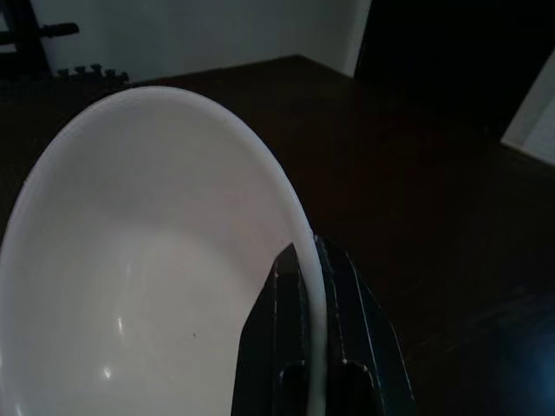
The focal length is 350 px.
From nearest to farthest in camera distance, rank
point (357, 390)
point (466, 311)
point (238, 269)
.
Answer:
point (357, 390) < point (238, 269) < point (466, 311)

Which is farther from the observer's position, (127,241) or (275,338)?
(127,241)

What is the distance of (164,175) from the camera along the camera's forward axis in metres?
0.130

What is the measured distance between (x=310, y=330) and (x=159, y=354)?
8.7 centimetres

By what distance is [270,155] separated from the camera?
8.7 centimetres

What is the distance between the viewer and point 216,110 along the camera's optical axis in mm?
93

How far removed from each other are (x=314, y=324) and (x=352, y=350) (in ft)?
0.039

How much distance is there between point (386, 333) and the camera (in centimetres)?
6.9

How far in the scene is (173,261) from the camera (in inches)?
5.50

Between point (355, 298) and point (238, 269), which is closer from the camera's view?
point (355, 298)

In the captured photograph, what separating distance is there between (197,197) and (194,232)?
15 mm

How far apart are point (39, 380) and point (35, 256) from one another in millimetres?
48

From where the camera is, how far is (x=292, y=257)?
85mm

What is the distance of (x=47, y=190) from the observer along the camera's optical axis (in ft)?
0.441

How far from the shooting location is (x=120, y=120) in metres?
0.118

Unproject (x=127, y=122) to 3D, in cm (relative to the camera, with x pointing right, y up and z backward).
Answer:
(-5.1, 2.8, -11.8)

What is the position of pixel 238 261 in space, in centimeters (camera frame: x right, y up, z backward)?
(-1.5, -1.9, -12.3)

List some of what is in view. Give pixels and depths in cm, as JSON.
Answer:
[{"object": "white bowl", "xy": [148, 261], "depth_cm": 14.4}]
